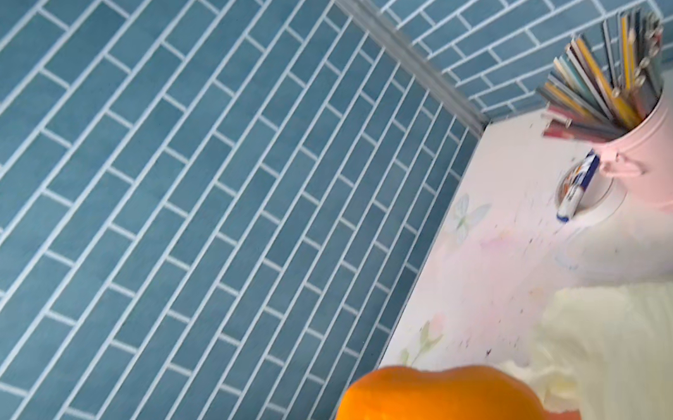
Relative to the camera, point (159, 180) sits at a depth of 70.7 cm.
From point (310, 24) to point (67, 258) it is 50.1 cm.
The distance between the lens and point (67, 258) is 66.8 cm.
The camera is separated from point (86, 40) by 68.0 cm.
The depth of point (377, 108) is 84.1 cm.
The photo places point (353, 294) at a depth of 81.2 cm.
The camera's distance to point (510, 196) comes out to 66.9 cm.
